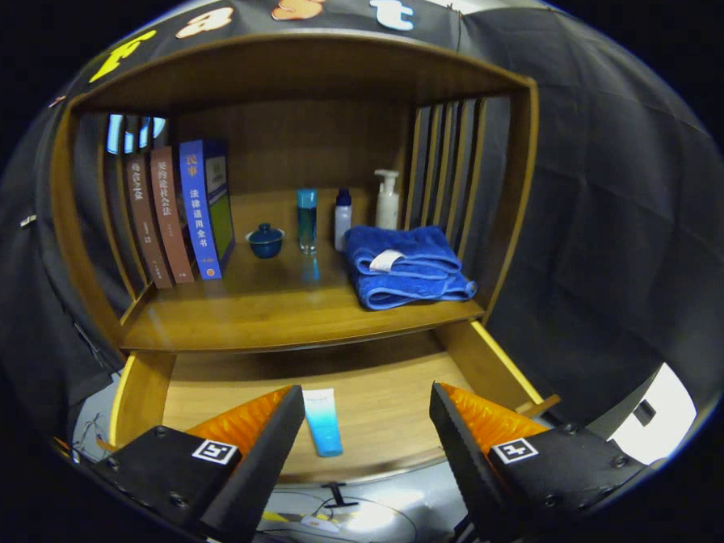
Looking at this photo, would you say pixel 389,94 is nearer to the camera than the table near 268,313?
no
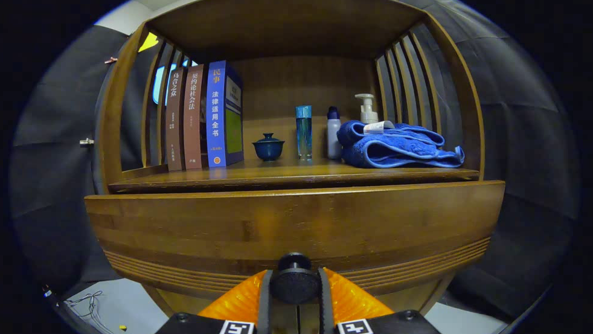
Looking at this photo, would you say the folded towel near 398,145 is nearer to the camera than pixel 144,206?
no
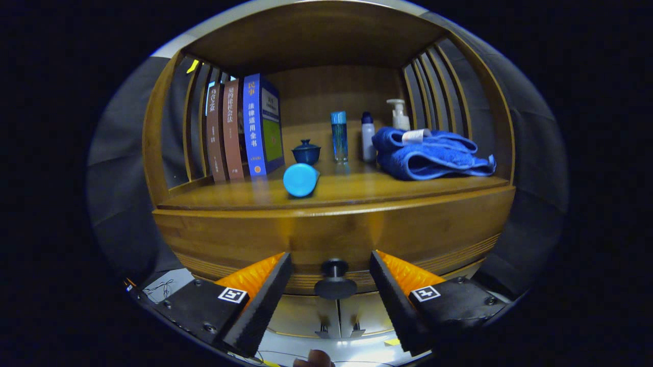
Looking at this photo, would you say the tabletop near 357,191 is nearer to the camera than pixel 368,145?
yes
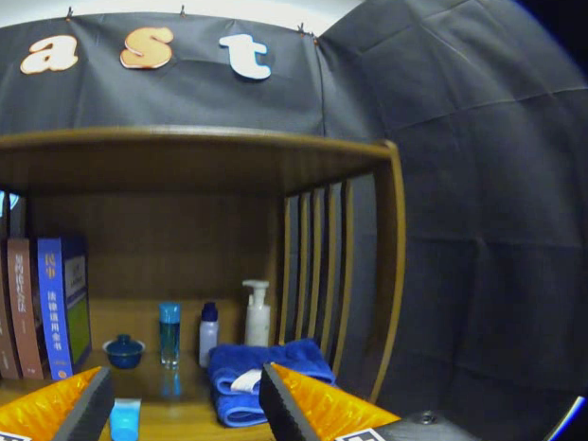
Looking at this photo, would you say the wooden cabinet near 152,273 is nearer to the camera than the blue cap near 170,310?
no
